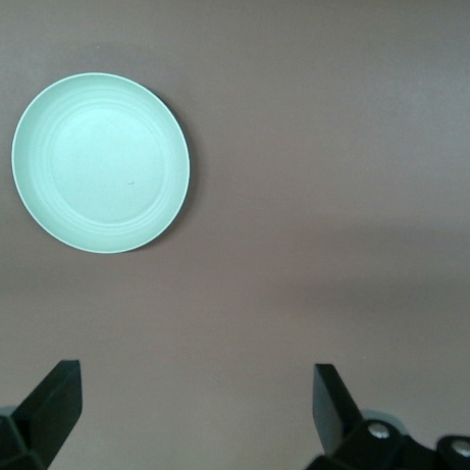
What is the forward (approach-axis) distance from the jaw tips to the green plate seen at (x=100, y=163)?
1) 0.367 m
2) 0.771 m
1
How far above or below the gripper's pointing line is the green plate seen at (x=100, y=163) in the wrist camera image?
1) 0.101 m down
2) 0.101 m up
2
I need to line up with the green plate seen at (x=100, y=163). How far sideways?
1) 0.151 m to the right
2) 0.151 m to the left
2
